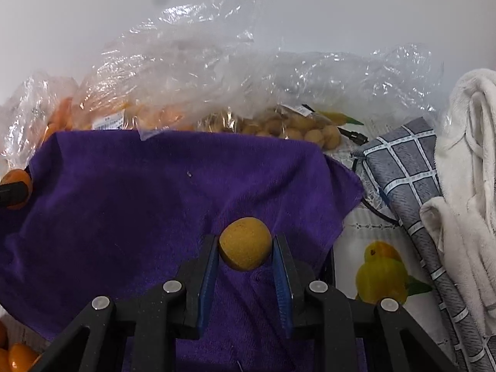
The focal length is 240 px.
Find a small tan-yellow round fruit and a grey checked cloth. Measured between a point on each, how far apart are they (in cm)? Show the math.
Small tan-yellow round fruit: at (245, 242), depth ≈ 10.8 cm
Grey checked cloth: at (399, 160), depth ≈ 19.0 cm
Offset across the image ≈ 15.4 cm
Depth offset = 19.0 − 10.8 = 8.2 cm
Straight-line distance = √(offset across the image² + depth offset²) = √(15.4² + 8.2²) = 17.4 cm
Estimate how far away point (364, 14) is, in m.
0.222
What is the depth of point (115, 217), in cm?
19.1
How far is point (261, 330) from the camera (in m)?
0.129
